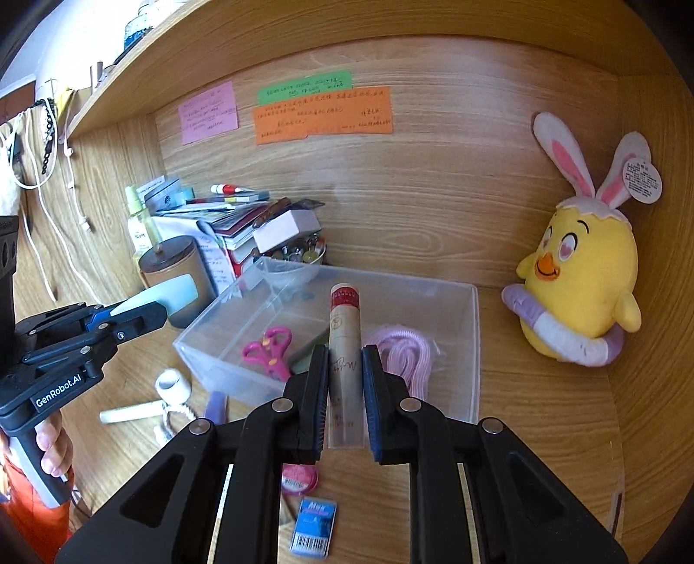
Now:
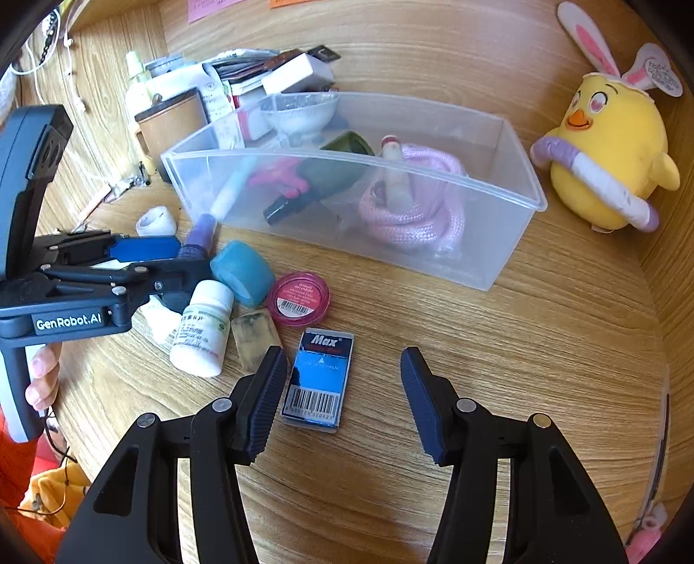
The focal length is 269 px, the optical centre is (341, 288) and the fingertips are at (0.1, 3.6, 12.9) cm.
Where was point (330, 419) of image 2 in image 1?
[322, 552]
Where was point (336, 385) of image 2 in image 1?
[325, 533]
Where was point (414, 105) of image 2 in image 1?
[390, 280]
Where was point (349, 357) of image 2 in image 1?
[333, 517]
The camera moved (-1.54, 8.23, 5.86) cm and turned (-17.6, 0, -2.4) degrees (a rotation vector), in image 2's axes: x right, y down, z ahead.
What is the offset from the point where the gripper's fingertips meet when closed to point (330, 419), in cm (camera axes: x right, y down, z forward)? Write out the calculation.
In image 1: (322, 552)
Lens distortion: too large to triangulate
Depth by eye ≈ 11.0 cm
Right of the camera ≈ -0.5 cm
Down from the camera ≈ 5.8 cm
Offset = (right, down, depth) - fingertips = (-0.5, 5.8, 11.0) - (0.1, 3.6, 12.9) = (-0.6, 2.2, -1.9) cm
Between the fingers? maybe
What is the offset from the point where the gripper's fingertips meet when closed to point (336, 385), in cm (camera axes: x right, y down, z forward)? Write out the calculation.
In image 1: (325, 533)
Lens distortion: too large to triangulate
Depth by eye ≈ 12.0 cm
Right of the camera ≈ -0.2 cm
Down from the camera ≈ 4.5 cm
Offset = (right, down, depth) - fingertips = (-0.2, 4.5, 12.0) - (0.1, 3.6, 12.9) = (-0.3, 0.9, -0.9) cm
Between the fingers? yes
